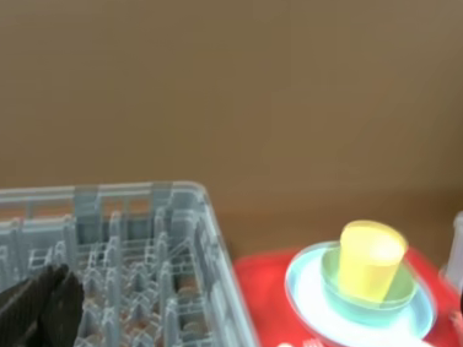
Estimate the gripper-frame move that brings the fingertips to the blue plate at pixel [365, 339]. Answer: right by 10.5 cm, then down by 32.1 cm, then forward by 23.3 cm
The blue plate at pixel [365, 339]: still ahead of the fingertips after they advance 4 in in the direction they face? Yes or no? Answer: yes
